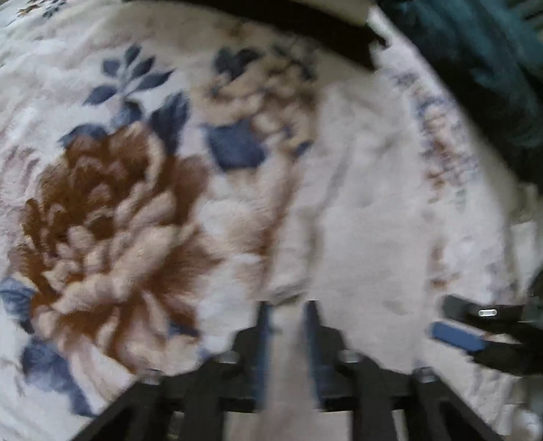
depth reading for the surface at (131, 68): 15 centimeters.
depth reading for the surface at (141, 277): 13 centimeters.
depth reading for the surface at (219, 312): 15 centimeters.
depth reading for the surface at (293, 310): 13 centimeters.
